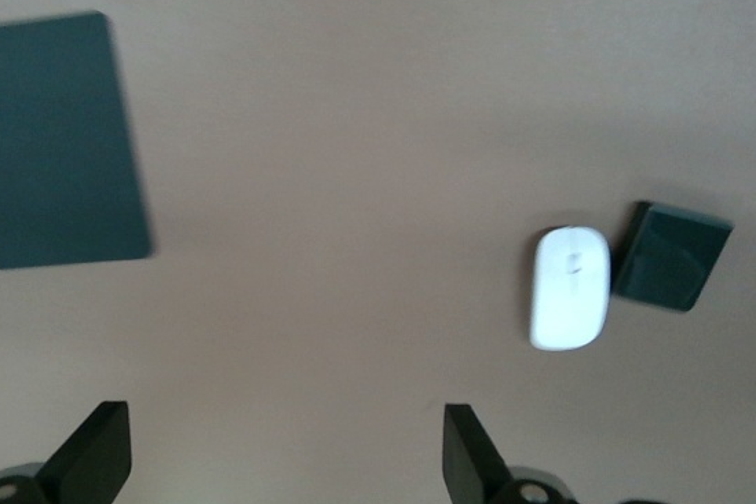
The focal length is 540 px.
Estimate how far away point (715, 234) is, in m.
0.43
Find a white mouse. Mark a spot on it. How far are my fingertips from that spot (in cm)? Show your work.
Where the fingertips would meet: pixel (286, 432), depth ≈ 16.4 cm
White mouse: pixel (570, 282), depth ≈ 43.7 cm
Ahead = object depth - fingertip depth = 43.7 - 16.4 = 27.3 cm
Right of the fingertips ≈ 21.7 cm
Down from the fingertips ≈ -1.9 cm
Distance = √(ahead² + right² + down²) = √(27.3² + 21.7² + (-1.9)²) = 34.9 cm
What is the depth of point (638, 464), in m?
0.51
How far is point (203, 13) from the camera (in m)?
0.41
